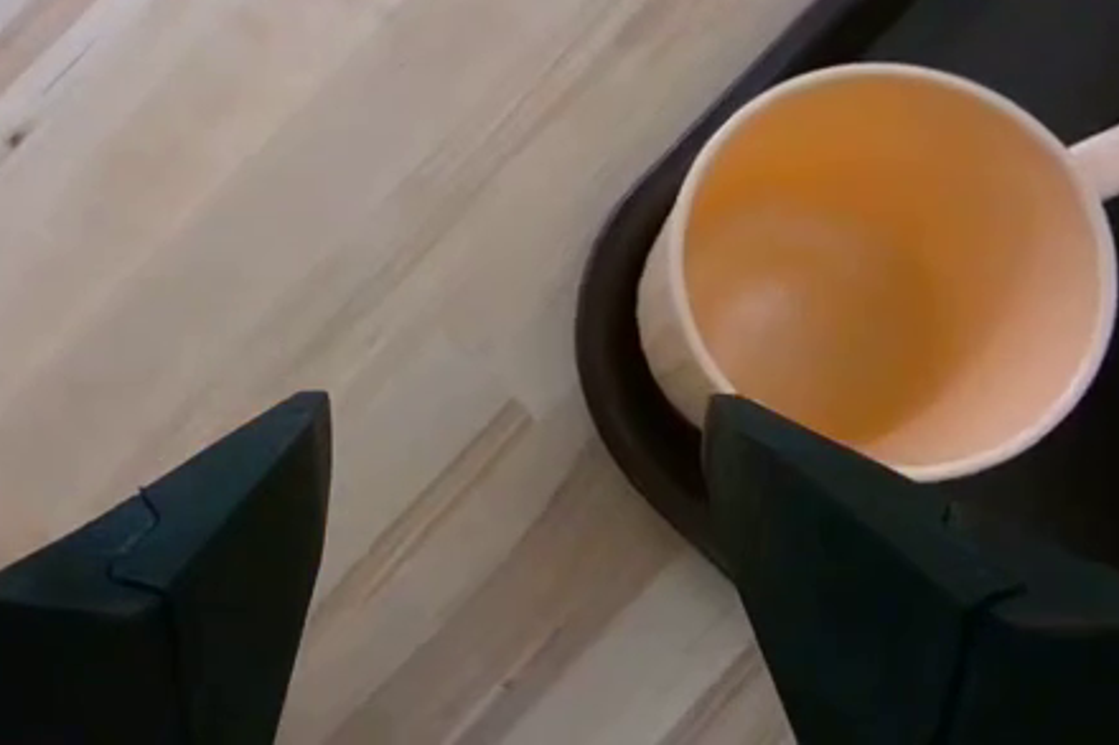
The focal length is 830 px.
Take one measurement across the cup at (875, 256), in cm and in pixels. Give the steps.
Physical size ~ 8.6 cm
Edges: (675, 206), (1111, 316)
Size in pixels = sqrt((1111 - 675)**2 + (316 - 206)**2) = 450 px
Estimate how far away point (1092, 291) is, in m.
0.160
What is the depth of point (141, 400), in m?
0.274
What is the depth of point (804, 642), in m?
0.084
